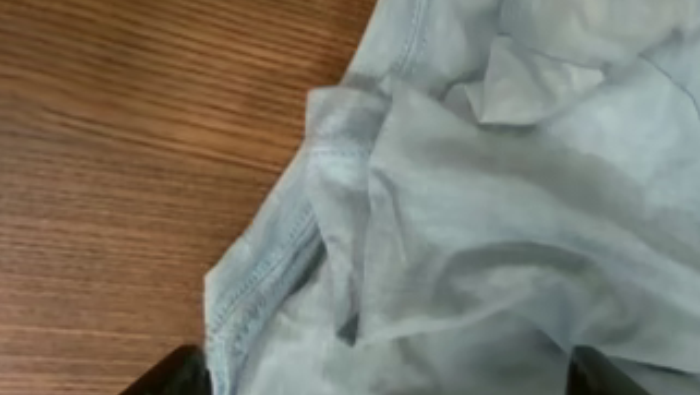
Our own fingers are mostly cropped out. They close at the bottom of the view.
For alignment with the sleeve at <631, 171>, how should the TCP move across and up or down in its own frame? right 8.5 centimeters, down 5.2 centimeters
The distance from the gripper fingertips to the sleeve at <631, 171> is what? 18.1 centimeters
